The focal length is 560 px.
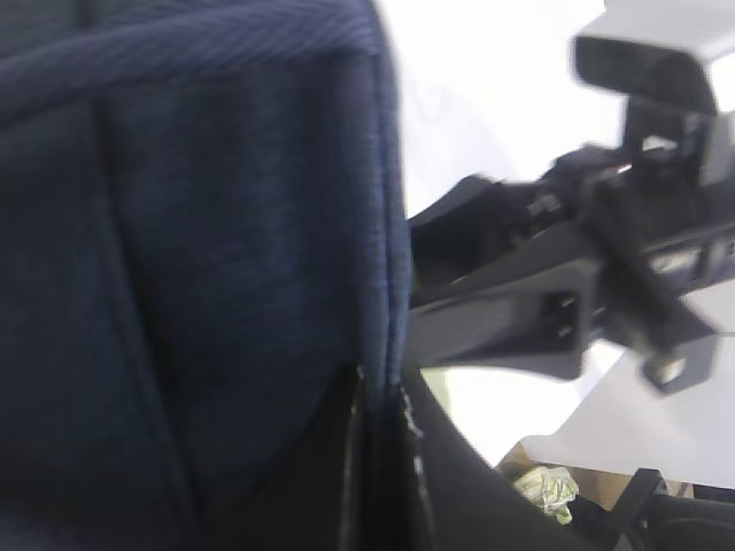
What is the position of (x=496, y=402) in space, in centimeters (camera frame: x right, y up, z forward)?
(11.6, -13.1, 51.0)

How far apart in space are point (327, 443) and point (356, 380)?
0.88 inches

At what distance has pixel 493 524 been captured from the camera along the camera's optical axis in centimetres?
6.5

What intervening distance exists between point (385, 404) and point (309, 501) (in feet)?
0.116

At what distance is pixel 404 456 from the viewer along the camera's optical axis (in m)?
0.088

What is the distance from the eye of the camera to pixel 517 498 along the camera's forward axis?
7.1 centimetres

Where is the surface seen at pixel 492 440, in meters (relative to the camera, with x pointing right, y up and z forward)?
(0.109, -0.160, 0.495)

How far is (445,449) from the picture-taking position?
8.4 cm

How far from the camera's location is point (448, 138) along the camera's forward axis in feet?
1.581

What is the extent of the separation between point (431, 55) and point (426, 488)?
45.9 centimetres

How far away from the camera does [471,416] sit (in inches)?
18.97

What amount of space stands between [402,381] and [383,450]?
0.013 m

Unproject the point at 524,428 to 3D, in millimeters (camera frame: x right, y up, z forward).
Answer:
(146, -161, 530)

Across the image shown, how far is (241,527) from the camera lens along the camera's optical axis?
0.215 ft

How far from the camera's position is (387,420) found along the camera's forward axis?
103mm

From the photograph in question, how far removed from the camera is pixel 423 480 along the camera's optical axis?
0.248 ft
